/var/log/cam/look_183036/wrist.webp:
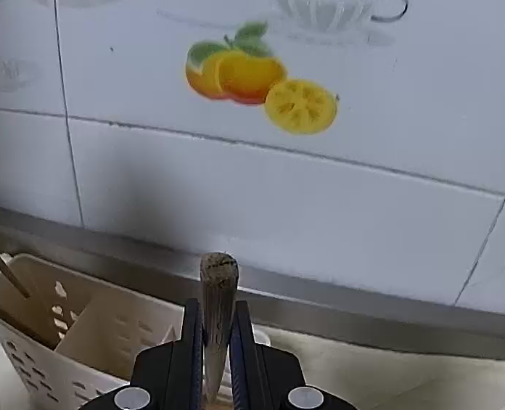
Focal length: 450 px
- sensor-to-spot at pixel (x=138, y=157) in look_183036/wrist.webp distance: 32.9 cm
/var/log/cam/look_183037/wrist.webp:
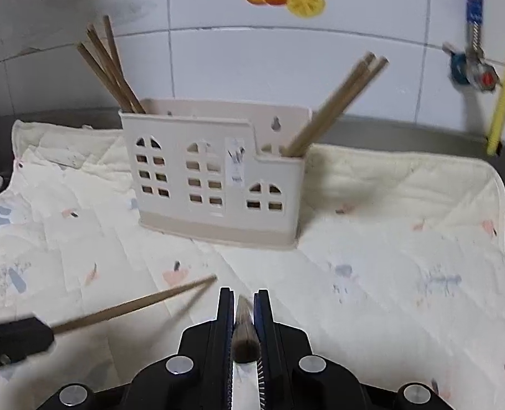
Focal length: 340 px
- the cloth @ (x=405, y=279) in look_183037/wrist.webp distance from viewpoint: 32.8 cm
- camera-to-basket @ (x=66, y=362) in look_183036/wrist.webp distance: 24.3 cm
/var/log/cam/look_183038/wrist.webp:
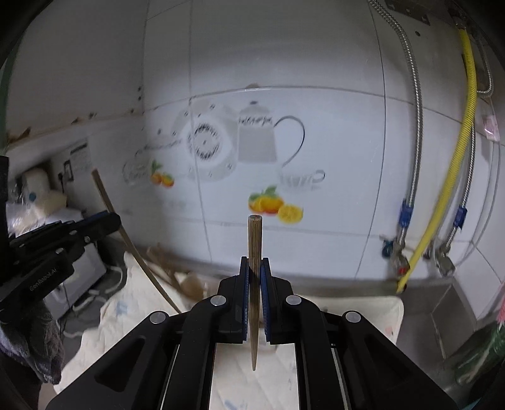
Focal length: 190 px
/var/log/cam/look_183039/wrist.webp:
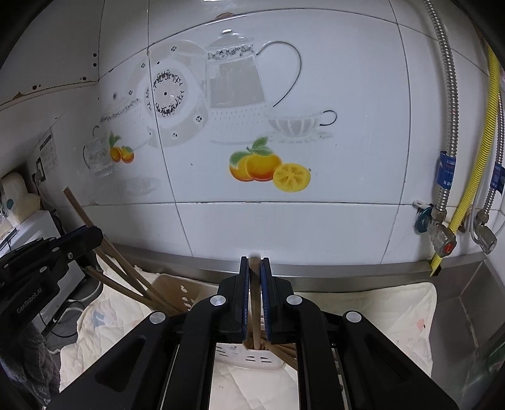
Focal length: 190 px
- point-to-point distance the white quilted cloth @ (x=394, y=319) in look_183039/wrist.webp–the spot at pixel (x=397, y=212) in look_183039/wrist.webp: 20.5 cm
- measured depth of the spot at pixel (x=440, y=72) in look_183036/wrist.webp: 24.6 cm
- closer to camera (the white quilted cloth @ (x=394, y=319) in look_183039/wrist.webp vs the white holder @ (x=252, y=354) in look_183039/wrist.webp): The white holder
